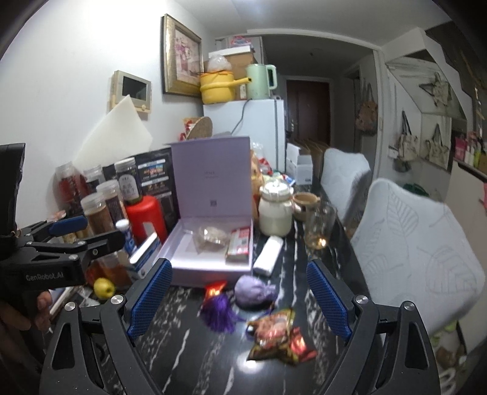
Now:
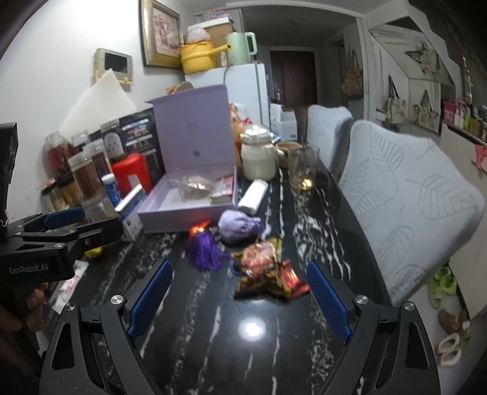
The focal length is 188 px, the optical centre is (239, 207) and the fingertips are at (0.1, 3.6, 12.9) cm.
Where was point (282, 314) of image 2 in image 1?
[288, 376]
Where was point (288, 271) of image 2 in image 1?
[297, 339]
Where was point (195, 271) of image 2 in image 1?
[210, 332]
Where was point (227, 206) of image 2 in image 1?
[244, 272]
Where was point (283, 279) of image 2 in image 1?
[293, 347]
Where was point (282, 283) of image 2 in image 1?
[292, 351]
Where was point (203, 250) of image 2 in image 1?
[219, 314]
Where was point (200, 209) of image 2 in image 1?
[217, 272]
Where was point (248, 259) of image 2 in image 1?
[263, 330]
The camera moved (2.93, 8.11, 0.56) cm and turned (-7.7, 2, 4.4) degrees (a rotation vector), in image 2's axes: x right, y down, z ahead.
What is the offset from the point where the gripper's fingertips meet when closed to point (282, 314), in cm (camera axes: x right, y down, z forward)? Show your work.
In image 1: (288, 376)
Lens distortion: too large to triangulate
Depth by eye ~ 22.7 cm
Right of the camera ~ 5.9 cm
Down from the camera ~ 14.9 cm
Offset = (right, down, depth) - fingertips = (5.9, 14.9, 22.7) - (0.1, 3.6, 12.9) = (5.8, 11.3, 9.8) cm
Would the fingertips close on that exact spot? no
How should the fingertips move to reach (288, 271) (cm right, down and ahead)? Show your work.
In image 1: (297, 339)
Lens distortion: too large to triangulate
Depth by eye ~ 27.4 cm
Right of the camera ~ 7.6 cm
Down from the camera ~ 10.0 cm
Offset = (right, down, depth) - fingertips = (7.6, 10.0, 27.4) - (0.1, 3.6, 12.9) = (7.5, 6.4, 14.5) cm
Would the fingertips close on that exact spot? no
